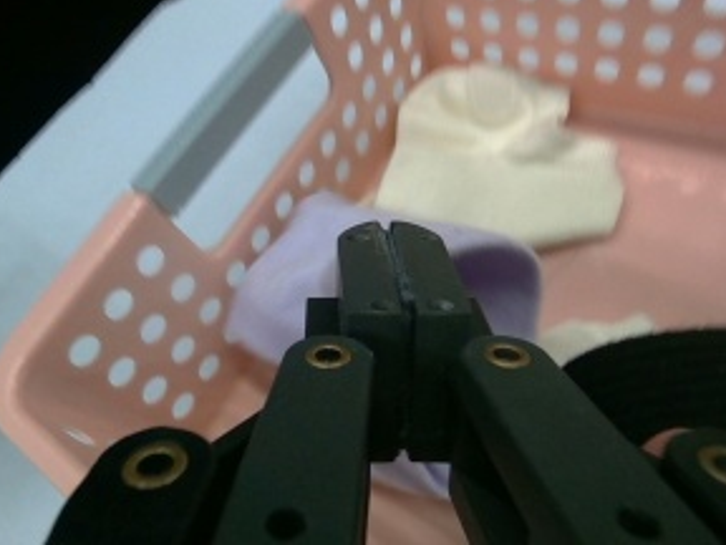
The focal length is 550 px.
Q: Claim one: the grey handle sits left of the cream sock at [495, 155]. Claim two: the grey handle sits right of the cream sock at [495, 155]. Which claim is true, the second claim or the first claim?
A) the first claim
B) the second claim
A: A)
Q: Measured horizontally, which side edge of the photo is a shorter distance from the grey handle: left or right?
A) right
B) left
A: B)
